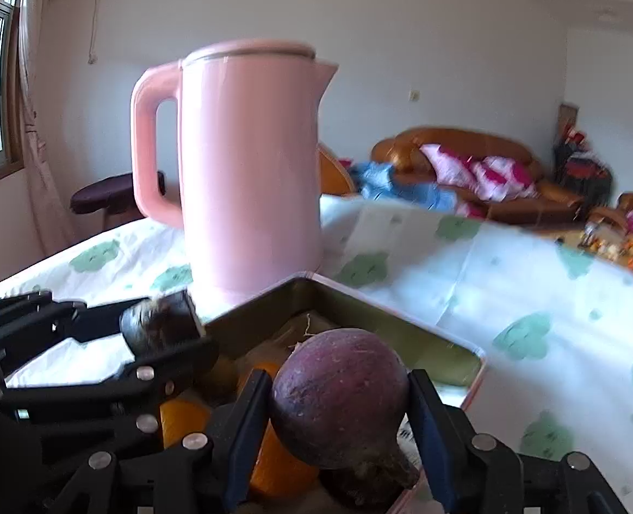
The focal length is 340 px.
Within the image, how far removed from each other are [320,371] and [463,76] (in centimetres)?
338.9

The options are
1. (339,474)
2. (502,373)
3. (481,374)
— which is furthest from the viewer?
(502,373)

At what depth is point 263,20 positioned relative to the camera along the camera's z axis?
1948mm

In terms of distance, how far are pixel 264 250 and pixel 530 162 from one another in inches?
142.16

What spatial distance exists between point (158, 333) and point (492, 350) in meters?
0.245

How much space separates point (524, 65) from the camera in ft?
9.117

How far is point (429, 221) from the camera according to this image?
351 millimetres

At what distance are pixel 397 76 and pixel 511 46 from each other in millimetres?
1631

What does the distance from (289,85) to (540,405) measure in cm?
30.8

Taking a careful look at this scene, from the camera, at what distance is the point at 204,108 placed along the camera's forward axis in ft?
0.800

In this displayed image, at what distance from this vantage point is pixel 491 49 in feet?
8.495

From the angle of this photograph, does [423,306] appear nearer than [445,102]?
Yes

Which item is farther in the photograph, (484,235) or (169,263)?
(169,263)

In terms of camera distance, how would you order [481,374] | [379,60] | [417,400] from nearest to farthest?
[417,400] → [481,374] → [379,60]

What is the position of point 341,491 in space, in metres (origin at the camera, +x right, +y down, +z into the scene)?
(0.010, 0.103, 0.121)

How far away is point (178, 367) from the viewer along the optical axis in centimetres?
12.7

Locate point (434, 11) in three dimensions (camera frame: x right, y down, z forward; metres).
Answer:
(1.007, -2.274, 2.281)

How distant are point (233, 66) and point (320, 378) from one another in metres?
0.234

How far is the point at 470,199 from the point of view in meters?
1.984

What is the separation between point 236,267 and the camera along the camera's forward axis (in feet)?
0.954

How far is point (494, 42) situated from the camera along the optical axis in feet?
8.425

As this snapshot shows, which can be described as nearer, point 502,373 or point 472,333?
point 502,373

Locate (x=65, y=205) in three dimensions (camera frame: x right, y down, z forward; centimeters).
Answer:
(-182.3, -42.4, 190.4)
